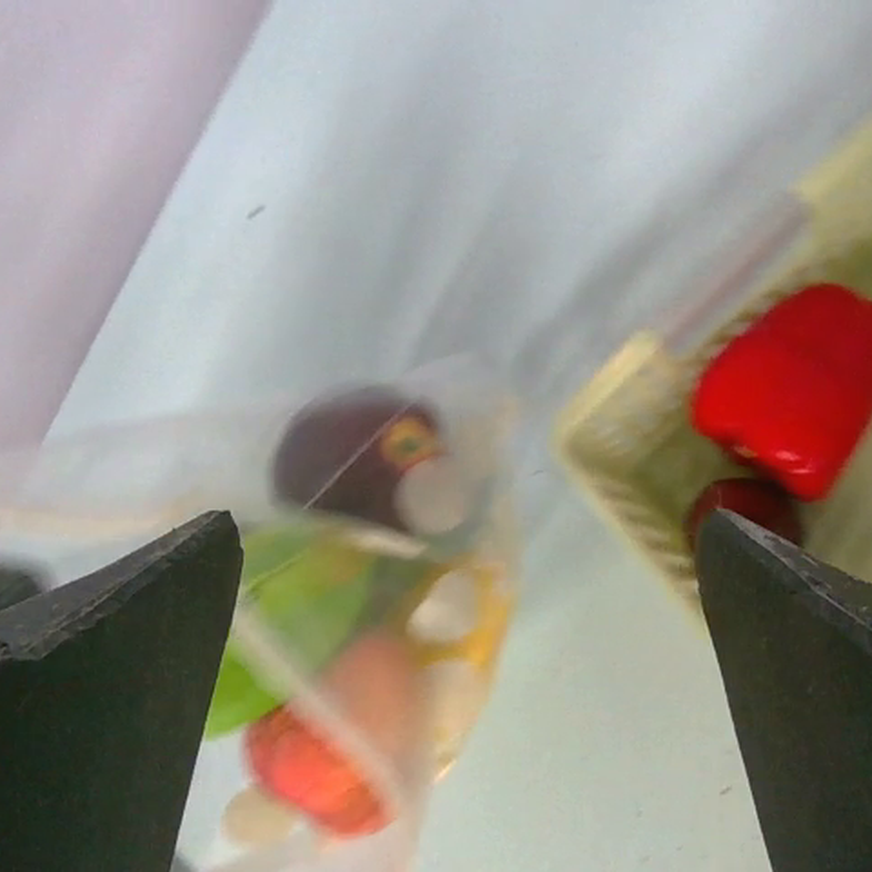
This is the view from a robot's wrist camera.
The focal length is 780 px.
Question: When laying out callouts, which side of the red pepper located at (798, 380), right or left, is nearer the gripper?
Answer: Left.

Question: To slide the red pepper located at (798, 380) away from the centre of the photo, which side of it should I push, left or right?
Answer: Left.

